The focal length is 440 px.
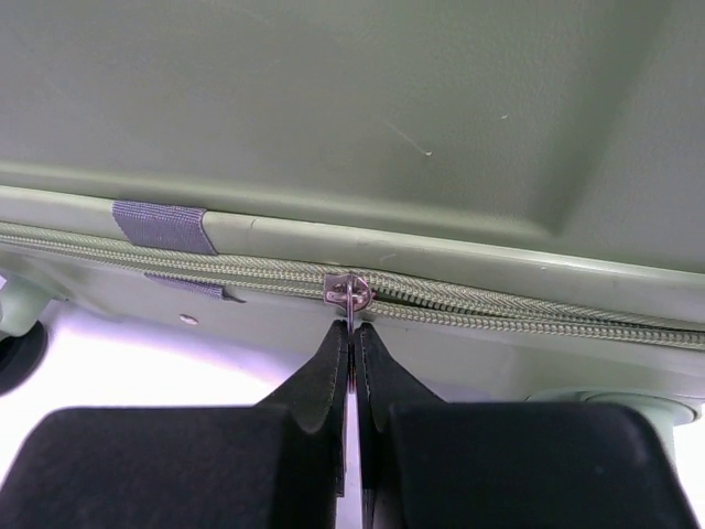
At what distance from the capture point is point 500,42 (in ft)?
0.22

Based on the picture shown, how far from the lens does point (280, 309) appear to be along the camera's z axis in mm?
159

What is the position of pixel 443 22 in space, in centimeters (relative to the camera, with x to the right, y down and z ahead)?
(1.3, -3.9, 6.7)

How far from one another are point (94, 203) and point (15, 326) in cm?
18.1

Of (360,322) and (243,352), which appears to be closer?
(360,322)

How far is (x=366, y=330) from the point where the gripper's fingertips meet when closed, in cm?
1.6

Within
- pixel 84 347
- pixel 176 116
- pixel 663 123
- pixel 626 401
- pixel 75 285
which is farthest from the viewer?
pixel 84 347

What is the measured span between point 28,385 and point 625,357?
0.31m

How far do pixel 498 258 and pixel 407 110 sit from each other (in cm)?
4.3

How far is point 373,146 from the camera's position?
0.294 ft

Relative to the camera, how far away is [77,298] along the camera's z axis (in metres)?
0.23

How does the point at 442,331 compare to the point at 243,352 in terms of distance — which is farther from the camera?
the point at 243,352

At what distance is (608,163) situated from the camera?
8.0 centimetres

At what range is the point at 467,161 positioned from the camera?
87 mm

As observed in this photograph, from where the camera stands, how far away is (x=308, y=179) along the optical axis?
102mm

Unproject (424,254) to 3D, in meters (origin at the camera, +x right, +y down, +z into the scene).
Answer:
(0.016, -0.004, 0.108)

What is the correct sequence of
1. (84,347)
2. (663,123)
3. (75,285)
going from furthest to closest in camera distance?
(84,347) → (75,285) → (663,123)

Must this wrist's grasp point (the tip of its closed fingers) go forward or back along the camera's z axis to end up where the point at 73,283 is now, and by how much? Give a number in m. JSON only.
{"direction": "forward", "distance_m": 0.062}

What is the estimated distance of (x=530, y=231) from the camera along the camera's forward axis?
98mm

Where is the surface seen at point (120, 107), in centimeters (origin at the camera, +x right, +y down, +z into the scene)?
(-5.4, -3.7, 9.7)

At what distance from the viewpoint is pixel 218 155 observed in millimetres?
102

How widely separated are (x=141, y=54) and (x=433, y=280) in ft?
0.28

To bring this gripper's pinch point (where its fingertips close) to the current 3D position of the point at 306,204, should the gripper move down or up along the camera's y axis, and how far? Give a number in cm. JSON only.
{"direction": "up", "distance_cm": 3.8}

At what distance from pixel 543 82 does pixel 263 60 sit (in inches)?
1.95

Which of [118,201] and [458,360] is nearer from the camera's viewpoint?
[118,201]

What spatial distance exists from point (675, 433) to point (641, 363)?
11.3cm

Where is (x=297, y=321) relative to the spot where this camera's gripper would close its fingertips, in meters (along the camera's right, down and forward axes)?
(-0.021, -0.002, 0.016)
